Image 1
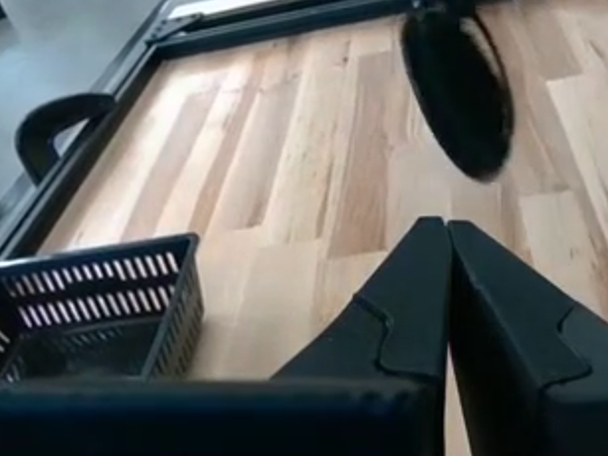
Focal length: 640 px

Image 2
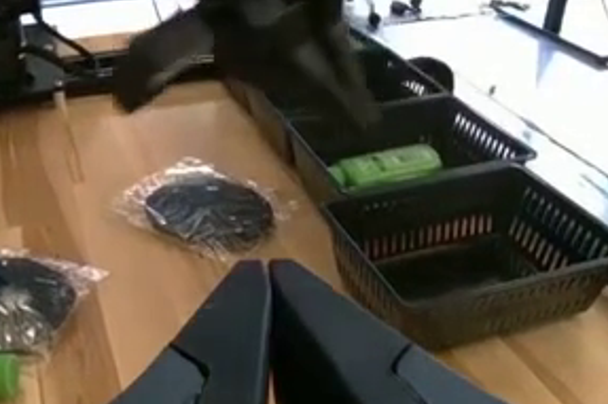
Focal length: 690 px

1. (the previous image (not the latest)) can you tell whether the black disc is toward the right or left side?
right
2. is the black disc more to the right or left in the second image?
left
